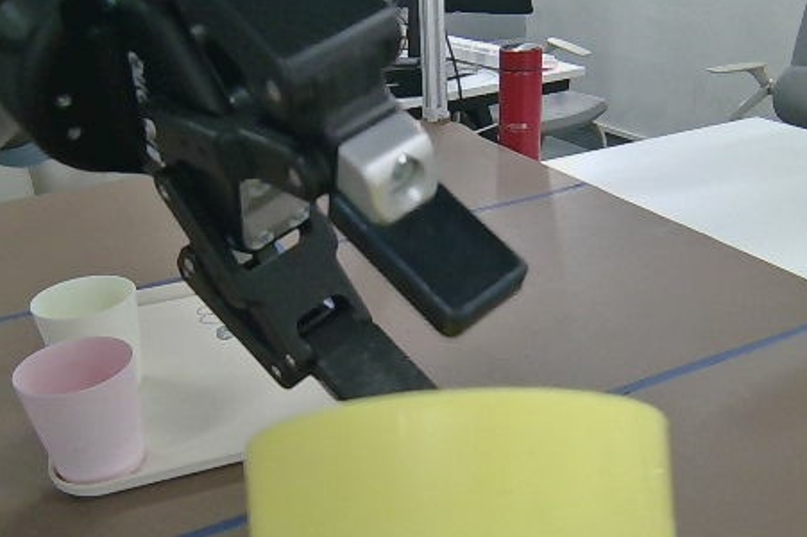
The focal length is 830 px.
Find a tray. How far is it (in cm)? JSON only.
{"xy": [210, 398], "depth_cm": 65.4}
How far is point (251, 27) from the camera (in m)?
0.18
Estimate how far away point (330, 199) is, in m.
0.21
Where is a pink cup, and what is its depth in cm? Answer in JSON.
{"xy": [79, 394], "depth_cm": 51.8}
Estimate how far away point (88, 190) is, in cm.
115.9
